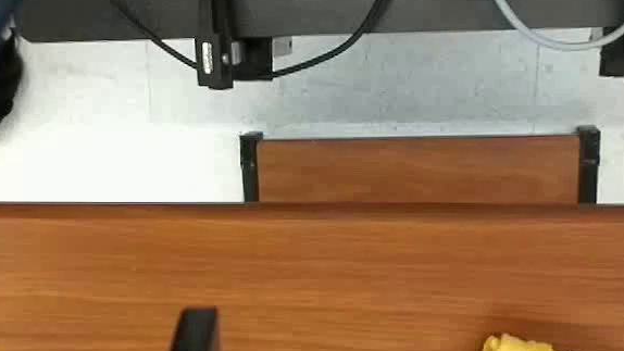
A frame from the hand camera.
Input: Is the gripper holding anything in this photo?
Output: No, the gripper doesn't appear to be holding anything.
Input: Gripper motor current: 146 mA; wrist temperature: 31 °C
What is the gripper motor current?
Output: 146 mA
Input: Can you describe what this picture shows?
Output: A brown wood-grain surface fills the lower part, with a yellow item at its bottom right edge, and beyond it are a pale floor, another wood-look panel with black ends, and a dark grey piece of furniture with cables hanging near it.
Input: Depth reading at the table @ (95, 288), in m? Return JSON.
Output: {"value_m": 0.565}
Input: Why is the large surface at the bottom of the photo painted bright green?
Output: It isn't green; the large surface at the bottom is brown with a wood-grain look.
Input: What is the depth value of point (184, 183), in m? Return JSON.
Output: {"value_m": 1.423}
